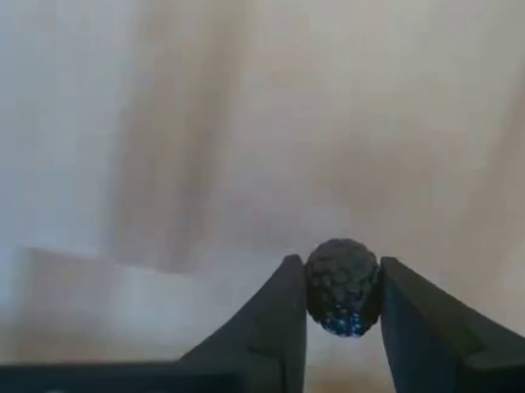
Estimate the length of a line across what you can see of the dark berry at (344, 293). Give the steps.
Actual size ≈ 2.3 cm
Edges: (344, 239), (344, 336)
Size in the image = 336 - 239 = 97 px
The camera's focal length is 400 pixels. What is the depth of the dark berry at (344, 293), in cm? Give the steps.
Depth = focal length · actual size / size in the image = 400 · 2.3 / 97 = 9.5 cm
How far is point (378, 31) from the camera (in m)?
0.102
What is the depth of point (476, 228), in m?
0.122
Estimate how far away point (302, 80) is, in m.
0.104
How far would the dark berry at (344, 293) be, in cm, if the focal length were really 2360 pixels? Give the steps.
Depth = focal length · actual size / size in the image = 2360 · 2.3 / 97 = 56.0 cm
